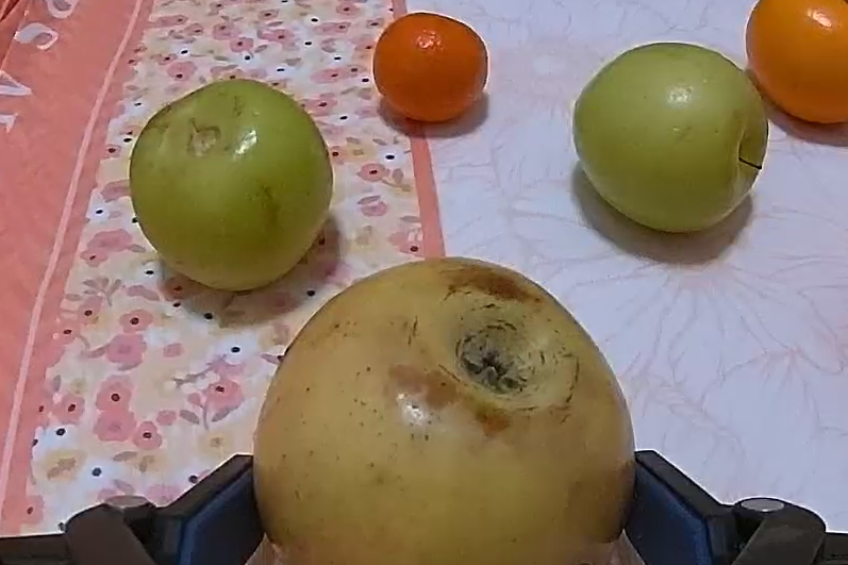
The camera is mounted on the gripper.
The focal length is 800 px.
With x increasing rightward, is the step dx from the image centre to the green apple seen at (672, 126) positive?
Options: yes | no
yes
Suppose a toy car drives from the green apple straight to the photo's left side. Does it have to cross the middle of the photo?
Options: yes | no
yes
